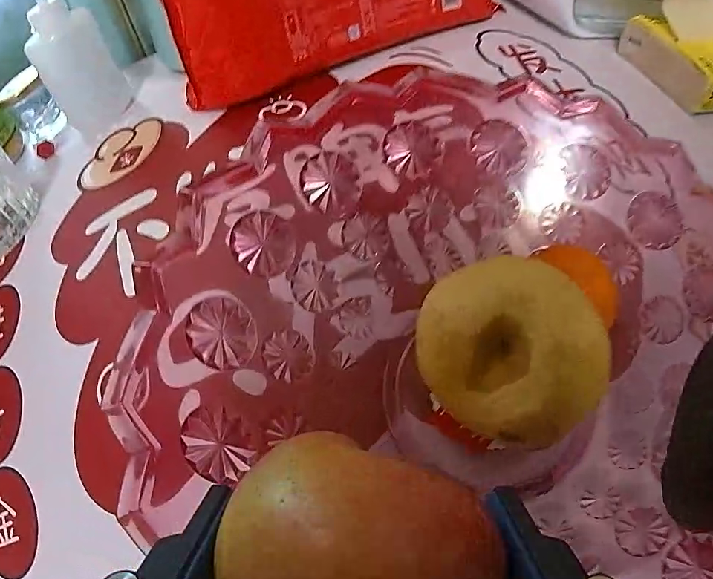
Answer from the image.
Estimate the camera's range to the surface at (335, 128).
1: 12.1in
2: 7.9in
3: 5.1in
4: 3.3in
2: 7.9in
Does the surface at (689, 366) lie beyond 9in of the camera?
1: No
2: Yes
1: No
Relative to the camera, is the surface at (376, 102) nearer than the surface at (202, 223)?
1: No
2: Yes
1: No
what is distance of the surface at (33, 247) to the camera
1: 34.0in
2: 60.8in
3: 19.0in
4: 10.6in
4: 10.6in
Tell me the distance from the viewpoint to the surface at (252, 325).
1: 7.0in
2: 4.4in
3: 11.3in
1: 7.0in
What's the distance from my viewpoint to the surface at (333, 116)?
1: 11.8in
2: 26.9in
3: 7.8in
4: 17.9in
3: 7.8in
